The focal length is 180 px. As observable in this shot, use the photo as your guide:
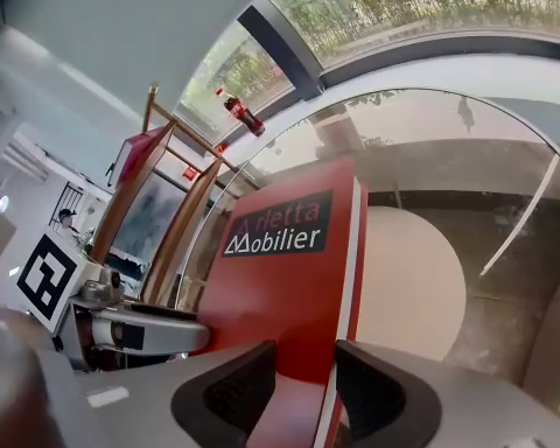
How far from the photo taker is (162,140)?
561mm

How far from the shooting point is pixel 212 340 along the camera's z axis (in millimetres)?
140

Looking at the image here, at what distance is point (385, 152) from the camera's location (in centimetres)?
34.7

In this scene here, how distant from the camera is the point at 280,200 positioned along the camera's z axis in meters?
0.165

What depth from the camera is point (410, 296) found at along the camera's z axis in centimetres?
24.7

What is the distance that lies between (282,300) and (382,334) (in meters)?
0.265

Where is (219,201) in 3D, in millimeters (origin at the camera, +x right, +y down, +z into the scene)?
(-146, -57, 432)

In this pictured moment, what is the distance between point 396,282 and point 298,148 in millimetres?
371

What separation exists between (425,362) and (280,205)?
0.495 feet

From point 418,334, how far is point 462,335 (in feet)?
0.302

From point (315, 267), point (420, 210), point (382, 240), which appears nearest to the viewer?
point (315, 267)

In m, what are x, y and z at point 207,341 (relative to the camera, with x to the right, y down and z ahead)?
(-0.073, 0.107, 0.141)

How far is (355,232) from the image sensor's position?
0.383 feet

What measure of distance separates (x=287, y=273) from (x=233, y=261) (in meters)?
0.063

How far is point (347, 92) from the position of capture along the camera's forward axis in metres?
0.451

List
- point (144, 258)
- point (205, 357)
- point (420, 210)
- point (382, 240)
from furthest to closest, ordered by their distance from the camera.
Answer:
point (144, 258)
point (420, 210)
point (382, 240)
point (205, 357)

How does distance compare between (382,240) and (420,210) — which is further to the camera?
(420,210)

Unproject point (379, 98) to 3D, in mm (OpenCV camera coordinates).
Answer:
(154, -215, 241)

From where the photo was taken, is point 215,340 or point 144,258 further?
point 144,258

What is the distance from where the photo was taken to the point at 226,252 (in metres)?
0.183

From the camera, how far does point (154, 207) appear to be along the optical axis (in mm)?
1026

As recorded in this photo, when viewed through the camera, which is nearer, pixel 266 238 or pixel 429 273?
pixel 266 238

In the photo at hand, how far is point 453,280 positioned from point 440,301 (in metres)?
0.046
